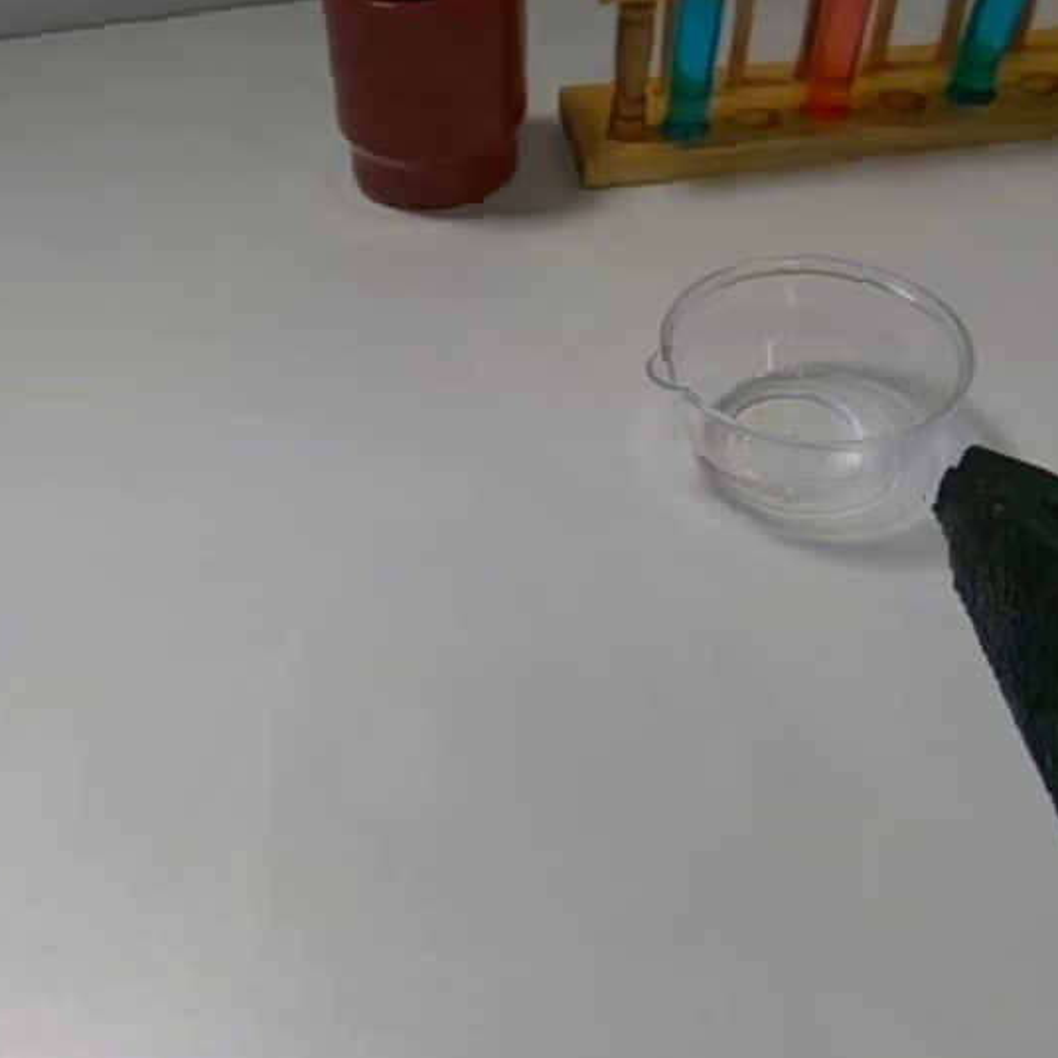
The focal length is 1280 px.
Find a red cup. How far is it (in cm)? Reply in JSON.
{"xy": [449, 38], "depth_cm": 46.3}
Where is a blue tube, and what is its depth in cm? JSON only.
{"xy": [993, 28], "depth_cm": 48.8}
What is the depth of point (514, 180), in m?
0.527
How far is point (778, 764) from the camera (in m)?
0.318
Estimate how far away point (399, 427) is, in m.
0.427
